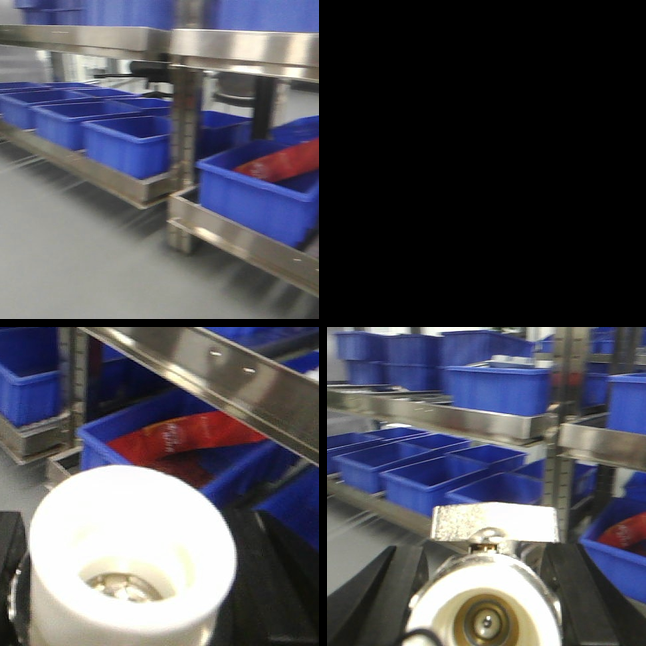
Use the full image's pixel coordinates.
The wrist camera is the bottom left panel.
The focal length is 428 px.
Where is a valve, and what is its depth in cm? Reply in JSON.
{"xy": [133, 554], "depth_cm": 10.4}
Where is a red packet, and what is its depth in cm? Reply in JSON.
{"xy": [188, 438], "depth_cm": 127.4}
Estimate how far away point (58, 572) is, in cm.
8.3
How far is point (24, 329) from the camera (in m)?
1.533
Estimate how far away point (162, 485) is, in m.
0.108
